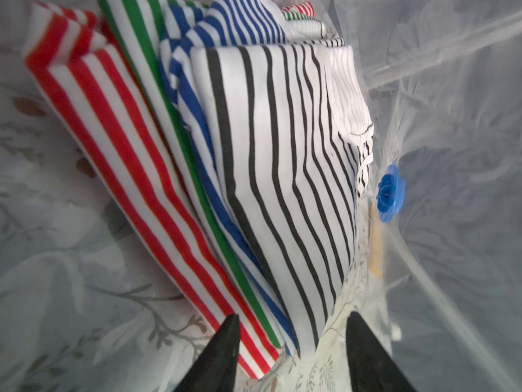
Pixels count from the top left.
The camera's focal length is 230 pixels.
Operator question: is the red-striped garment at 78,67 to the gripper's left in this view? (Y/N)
Y

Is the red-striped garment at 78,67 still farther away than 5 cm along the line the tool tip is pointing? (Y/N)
N

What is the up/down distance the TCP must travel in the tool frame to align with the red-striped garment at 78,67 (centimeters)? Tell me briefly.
I'd say 9.0 cm up.

